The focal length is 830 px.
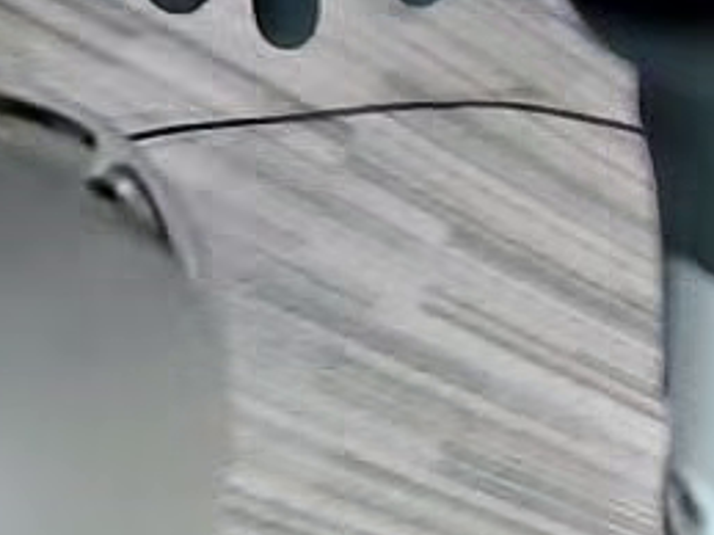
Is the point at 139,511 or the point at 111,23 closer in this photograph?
the point at 139,511

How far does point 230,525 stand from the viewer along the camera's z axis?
2.074ft

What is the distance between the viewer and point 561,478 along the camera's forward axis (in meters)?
0.750

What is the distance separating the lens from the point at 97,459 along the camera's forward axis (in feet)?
0.415

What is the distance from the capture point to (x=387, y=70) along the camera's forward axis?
0.670 meters

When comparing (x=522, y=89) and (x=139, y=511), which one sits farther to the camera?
(x=522, y=89)

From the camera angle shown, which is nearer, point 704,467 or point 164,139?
point 704,467

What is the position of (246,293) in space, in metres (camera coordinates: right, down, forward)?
(-0.082, 0.018, 0.631)

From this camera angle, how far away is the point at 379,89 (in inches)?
26.28

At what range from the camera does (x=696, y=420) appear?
16.8cm

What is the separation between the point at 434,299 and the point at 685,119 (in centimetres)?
61.5

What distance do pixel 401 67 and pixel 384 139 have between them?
62 mm

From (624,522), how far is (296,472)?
0.322 m

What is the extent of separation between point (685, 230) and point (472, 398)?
2.062ft

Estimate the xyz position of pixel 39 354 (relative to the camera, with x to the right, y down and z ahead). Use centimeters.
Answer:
(-4.4, 1.2, 11.9)

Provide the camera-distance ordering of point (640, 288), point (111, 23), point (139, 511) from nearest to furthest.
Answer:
1. point (139, 511)
2. point (111, 23)
3. point (640, 288)

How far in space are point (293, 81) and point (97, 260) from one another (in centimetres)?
52.1

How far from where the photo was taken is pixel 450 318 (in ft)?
2.306

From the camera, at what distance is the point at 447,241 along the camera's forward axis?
70.1 centimetres

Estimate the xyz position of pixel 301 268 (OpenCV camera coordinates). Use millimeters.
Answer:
(-42, 0, 649)

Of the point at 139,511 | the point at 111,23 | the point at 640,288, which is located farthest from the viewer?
the point at 640,288

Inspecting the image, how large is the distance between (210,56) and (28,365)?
1.714 feet

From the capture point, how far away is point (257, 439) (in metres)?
0.639
